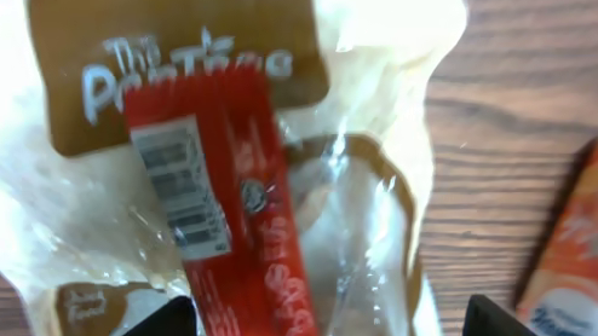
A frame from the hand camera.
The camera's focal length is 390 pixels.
<question>Based on this wrist cam shot, is the beige-and-brown Pantree snack bag at <64, 32> left of where the TCP is now? Write 1 for yes and 0 for no.</question>
<answer>1</answer>
<question>Find the left/right offset of the red stick packet at <199, 117> relative to the tips of the gripper.</question>
<answer>Just about 26 millimeters to the left.</answer>
<question>How far in front of the end effector tip, along its axis, is the beige-and-brown Pantree snack bag at <64, 32>?</question>
<answer>39 millimeters in the pointing direction.</answer>
